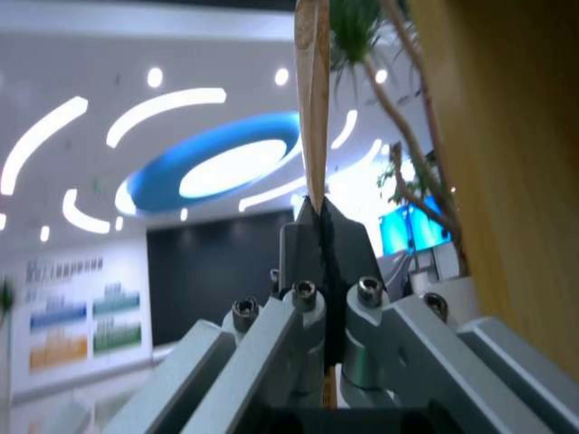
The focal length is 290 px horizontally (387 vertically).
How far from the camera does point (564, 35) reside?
195mm

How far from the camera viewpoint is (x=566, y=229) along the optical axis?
17.0cm

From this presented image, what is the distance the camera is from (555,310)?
0.540 feet

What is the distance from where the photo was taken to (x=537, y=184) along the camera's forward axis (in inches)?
6.72

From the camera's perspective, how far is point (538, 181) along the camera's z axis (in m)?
0.171

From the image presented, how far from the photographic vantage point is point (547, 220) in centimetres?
16.9
